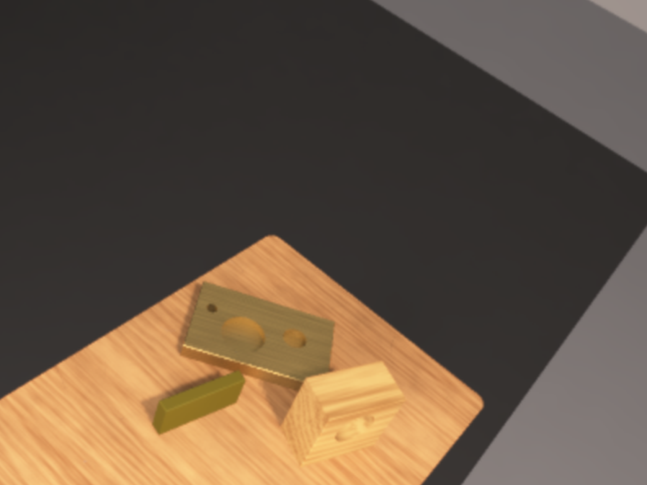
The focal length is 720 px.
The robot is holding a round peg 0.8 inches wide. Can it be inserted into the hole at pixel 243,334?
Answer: yes
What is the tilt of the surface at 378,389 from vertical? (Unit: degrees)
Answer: 90
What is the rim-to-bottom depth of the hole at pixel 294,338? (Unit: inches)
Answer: 0.3
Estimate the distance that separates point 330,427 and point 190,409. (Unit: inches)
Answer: 4.1
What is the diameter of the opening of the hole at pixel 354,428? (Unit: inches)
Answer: 1.3
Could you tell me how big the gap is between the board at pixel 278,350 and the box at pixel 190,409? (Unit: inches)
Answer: 0.9
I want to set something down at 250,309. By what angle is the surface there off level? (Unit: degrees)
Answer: 1
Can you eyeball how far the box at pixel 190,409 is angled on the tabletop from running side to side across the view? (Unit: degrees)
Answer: 38
